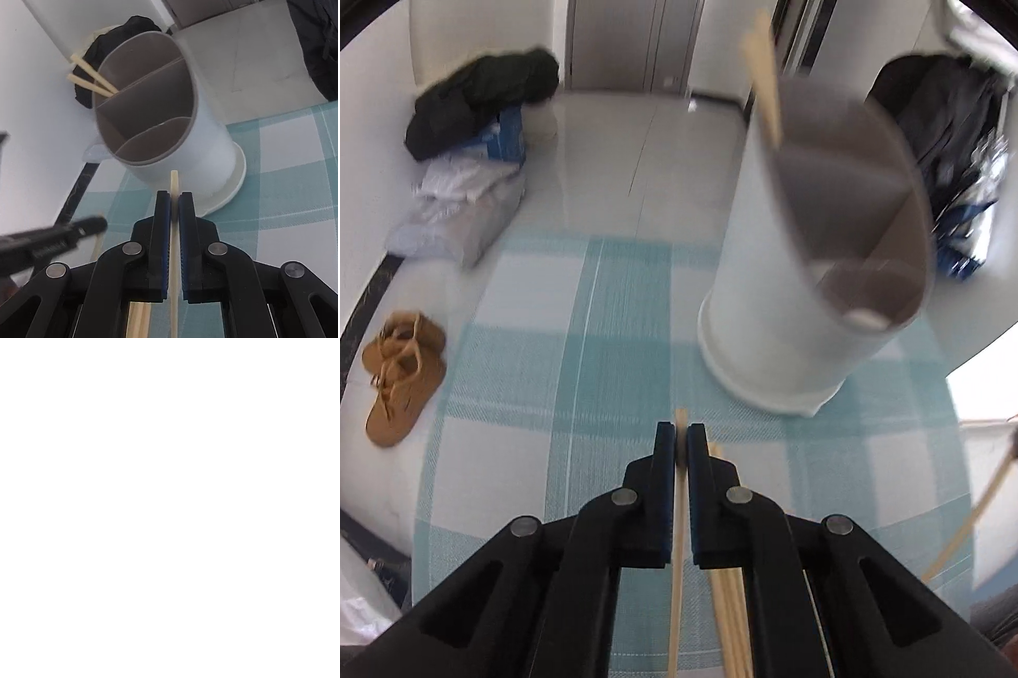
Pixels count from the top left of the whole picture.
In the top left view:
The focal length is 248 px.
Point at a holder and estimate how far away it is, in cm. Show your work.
Location: (200, 138)
Edges: (113, 158), (208, 104)
Span in the image = √((208 - 113)² + (158 - 104)²) = 109 px
True span ≈ 9.7 cm
Distance from the camera = focal length · true span / span in the image = 248 · 9.7 / 109 = 22.1 cm
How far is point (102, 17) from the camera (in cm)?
157.0
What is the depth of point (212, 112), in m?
0.224
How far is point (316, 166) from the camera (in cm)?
22.8
